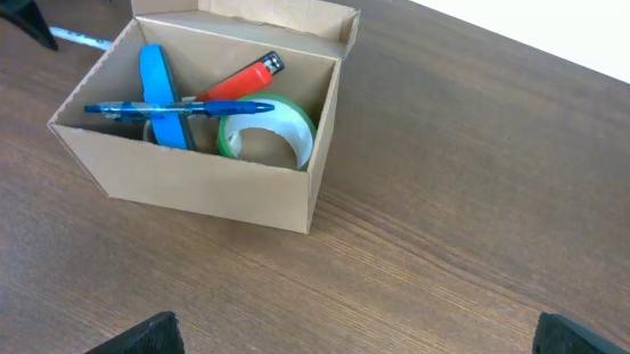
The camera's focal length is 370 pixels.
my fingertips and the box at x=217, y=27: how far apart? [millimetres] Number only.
356

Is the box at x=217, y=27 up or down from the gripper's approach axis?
up

